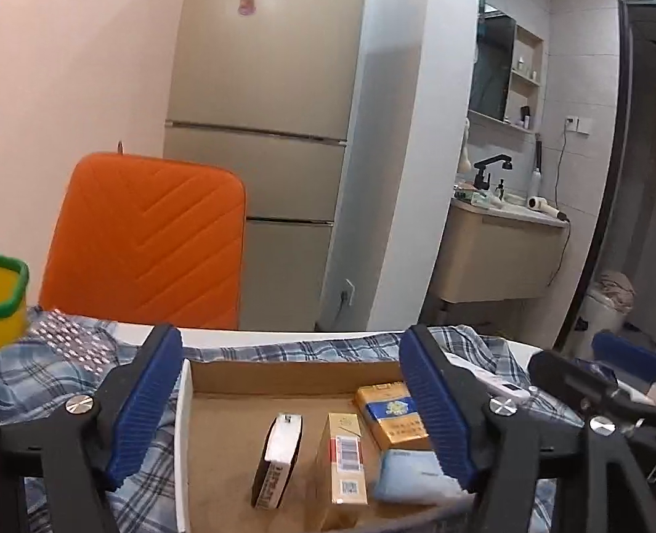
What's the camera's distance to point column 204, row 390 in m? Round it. 0.34
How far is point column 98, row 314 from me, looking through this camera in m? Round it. 0.59
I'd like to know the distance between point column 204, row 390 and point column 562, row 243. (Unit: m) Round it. 1.92
